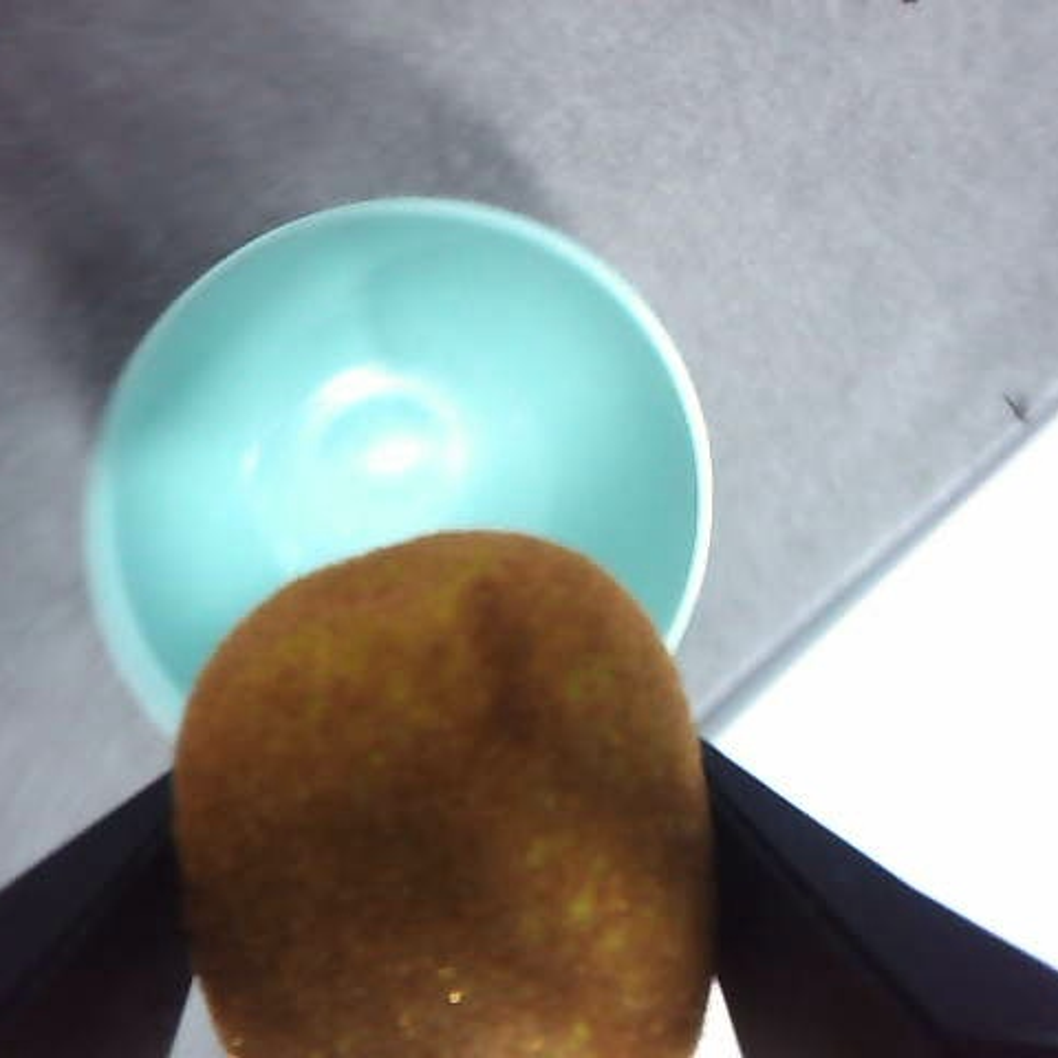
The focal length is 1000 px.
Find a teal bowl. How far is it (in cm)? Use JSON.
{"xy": [397, 369], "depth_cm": 24.3}
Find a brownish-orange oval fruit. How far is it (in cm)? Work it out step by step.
Location: (446, 836)
Edge pixels: (177, 794), (704, 794)
Size in pixels = 704 - 177 = 527 px
Real size ≈ 5.1 cm
Depth = focal length · real size / size in pixels = 1000 · 5.1 / 527 = 9.7 cm
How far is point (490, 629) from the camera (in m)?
0.093
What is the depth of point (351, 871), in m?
0.087
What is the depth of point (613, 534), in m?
0.227
